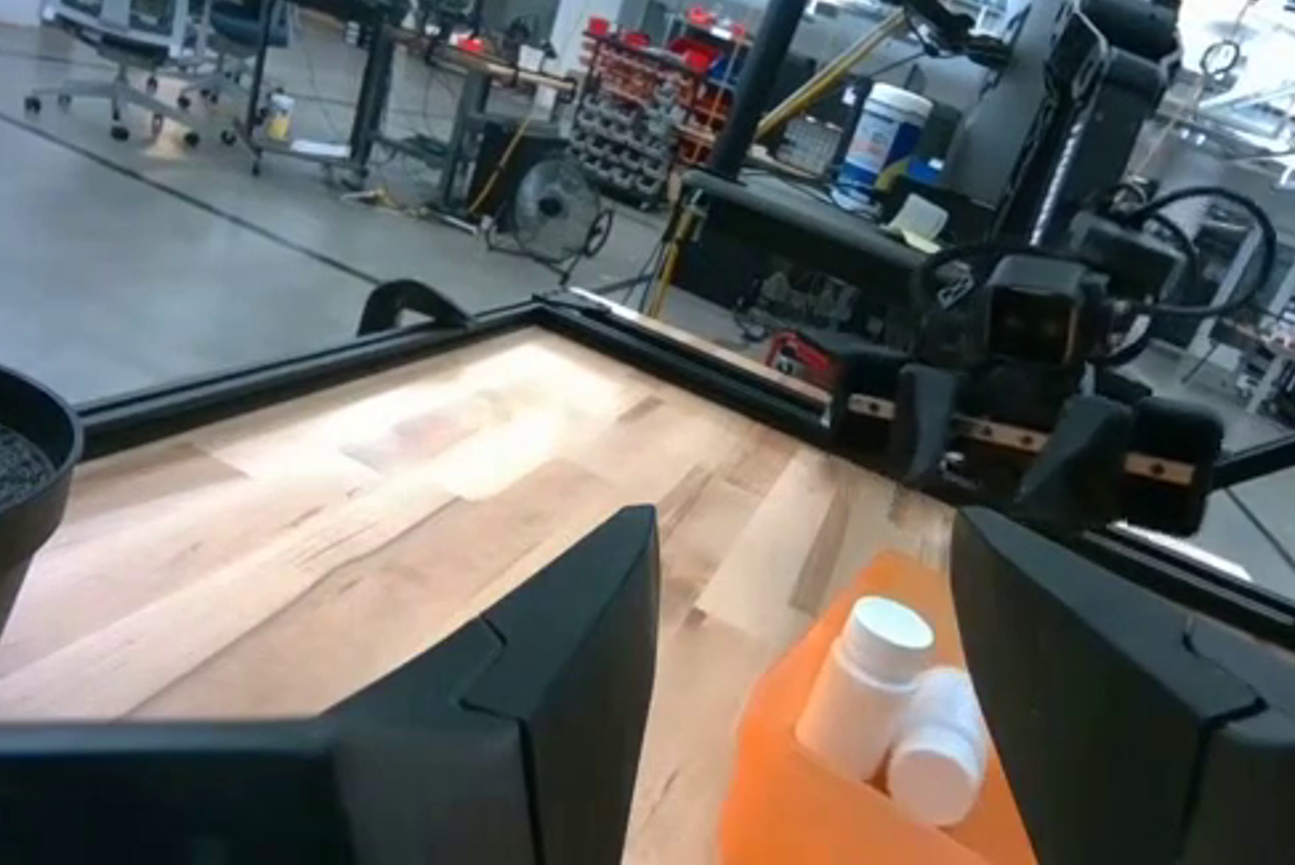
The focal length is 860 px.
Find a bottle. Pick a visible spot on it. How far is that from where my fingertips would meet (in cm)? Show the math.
Where the fingertips would meet: pixel (810, 546), depth ≈ 11.0 cm
Bottle: pixel (878, 650), depth ≈ 31.4 cm
Forward = object depth - fingertip depth = 31.4 - 11.0 = 20.4 cm
Right of the fingertips ≈ 4.4 cm
Down from the fingertips ≈ 7.4 cm
Straight-line distance = sqrt(forward^2 + right^2 + down^2) = sqrt(20.4^2 + 4.4^2 + 7.4^2) = 22.1 cm
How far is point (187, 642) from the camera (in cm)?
34.2
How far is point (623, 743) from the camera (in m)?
0.09
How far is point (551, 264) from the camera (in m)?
4.12
